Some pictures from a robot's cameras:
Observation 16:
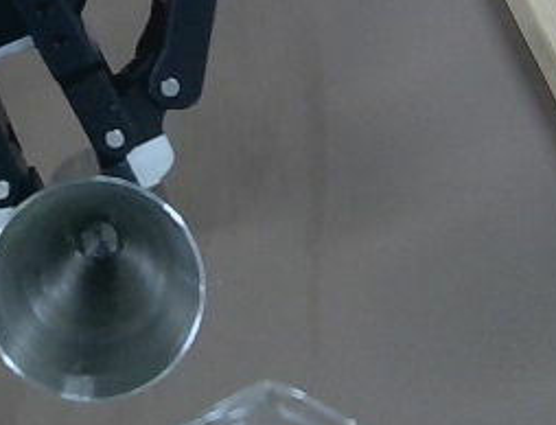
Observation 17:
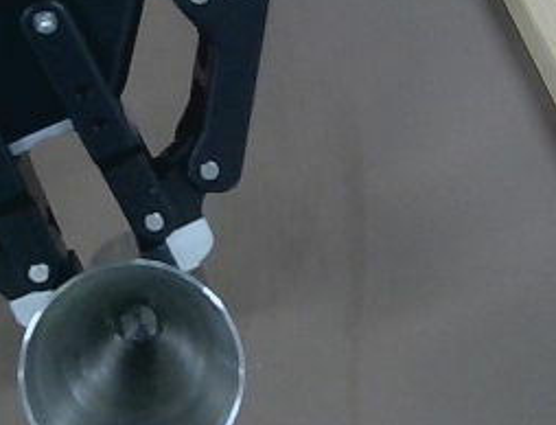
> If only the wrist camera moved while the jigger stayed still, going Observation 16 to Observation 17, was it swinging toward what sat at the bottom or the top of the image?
The top.
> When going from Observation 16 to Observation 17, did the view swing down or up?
Up.
